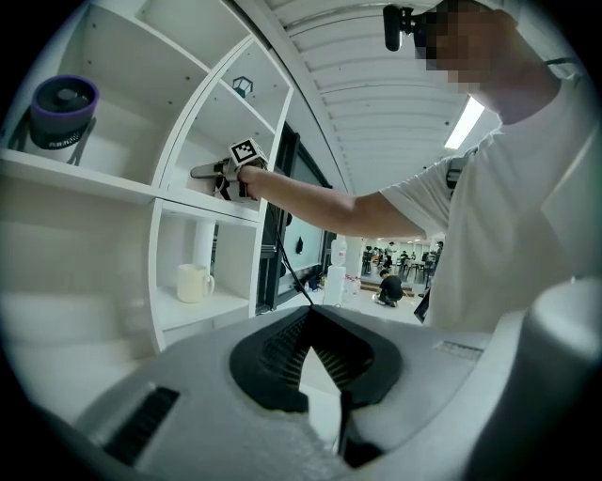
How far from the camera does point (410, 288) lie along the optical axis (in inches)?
143.21

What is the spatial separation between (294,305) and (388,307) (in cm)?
206.1

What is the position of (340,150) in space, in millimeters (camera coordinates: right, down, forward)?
(630, -1565, 2239)

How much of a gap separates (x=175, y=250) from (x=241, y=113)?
53.6cm

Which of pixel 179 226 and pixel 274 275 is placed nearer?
pixel 179 226

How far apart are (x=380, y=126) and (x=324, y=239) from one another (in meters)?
2.322

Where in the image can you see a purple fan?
(61, 111)

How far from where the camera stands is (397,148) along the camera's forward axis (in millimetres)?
1862

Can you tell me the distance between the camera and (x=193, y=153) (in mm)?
391

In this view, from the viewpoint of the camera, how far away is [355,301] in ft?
9.064

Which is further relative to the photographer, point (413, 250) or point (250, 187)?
point (413, 250)

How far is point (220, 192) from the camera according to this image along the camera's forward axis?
35.9 centimetres

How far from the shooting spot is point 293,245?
2.040m

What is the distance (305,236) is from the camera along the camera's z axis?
7.740 ft

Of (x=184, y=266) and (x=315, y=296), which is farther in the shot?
(x=315, y=296)

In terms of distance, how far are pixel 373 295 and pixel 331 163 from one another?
10.234ft

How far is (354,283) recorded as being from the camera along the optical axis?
3.009 meters

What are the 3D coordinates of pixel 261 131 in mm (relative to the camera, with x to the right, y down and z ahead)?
(-153, -380, 422)
